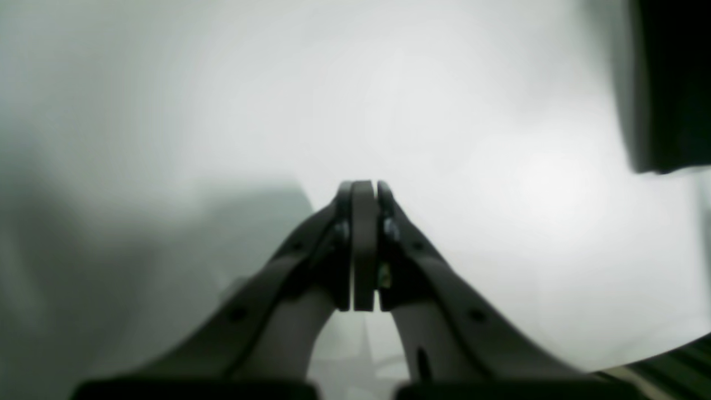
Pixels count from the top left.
Q1. What distance is there between point 577,140 and point 51,185 in mm? No need to be exact. Format: JSON
A1. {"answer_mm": 267}

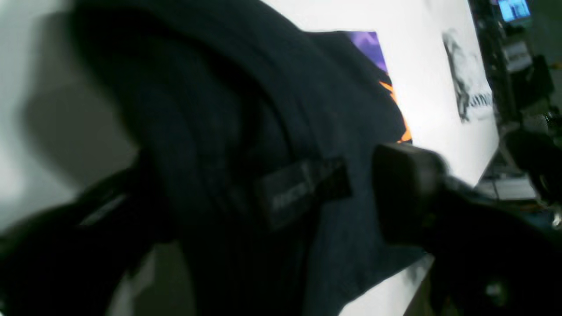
Q2. What distance is there between point 69,189 and point 78,173 in mm? No need to be exact. Format: JSON
A2. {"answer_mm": 6}

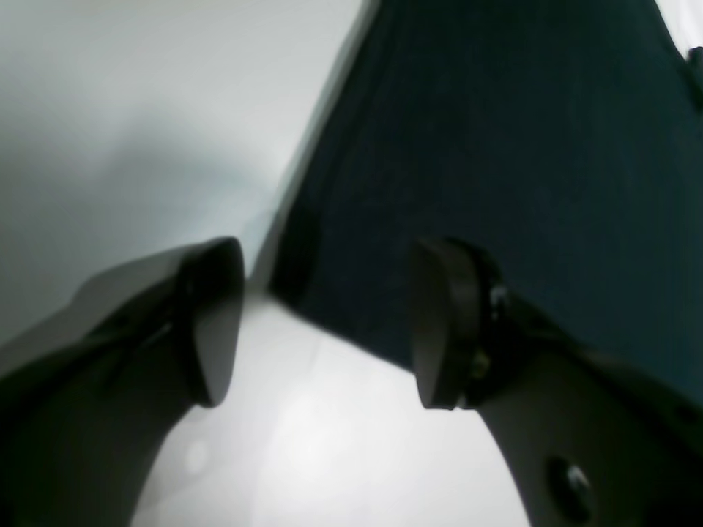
Q3. What distance is there between point 117,40 and point 300,36 in mm? No need to be exact. Format: JSON
A3. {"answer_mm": 58}

